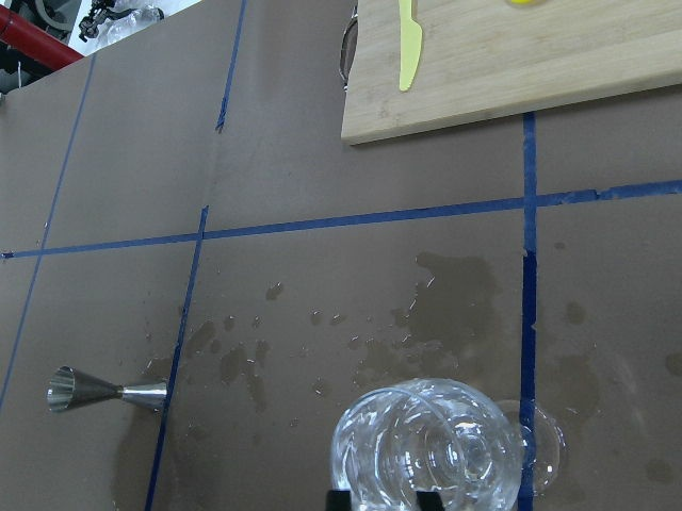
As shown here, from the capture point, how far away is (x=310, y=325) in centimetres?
49.2

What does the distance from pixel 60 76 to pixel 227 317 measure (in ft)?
2.52

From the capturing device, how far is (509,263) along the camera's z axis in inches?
15.79

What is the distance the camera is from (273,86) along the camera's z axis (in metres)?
0.62

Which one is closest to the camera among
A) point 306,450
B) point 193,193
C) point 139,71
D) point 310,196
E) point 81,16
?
point 306,450

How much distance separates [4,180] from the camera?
1.01 m

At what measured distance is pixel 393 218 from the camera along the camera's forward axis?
473 millimetres

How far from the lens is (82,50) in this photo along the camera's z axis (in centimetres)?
117.5

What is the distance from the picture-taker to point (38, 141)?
974mm

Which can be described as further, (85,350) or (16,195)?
(16,195)

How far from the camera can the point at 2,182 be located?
3.338ft

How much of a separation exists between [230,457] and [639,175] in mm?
449

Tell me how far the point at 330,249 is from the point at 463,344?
0.555ft

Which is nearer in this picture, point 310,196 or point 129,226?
point 310,196

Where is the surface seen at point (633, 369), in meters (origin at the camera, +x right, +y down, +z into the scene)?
(0.198, 0.079, 0.335)

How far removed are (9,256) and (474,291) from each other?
87.8 cm

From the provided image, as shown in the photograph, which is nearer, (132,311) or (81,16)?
(132,311)

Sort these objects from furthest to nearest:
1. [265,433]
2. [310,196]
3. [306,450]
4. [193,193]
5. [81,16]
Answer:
[81,16] → [193,193] → [310,196] → [265,433] → [306,450]

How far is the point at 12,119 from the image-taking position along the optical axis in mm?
1085

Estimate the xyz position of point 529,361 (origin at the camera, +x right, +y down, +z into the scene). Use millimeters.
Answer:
(141, 81, 373)

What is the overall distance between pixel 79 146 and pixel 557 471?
880 mm

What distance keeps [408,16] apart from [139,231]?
1.501ft

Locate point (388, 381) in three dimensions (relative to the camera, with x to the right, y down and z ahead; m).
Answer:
(0.040, 0.112, 0.430)
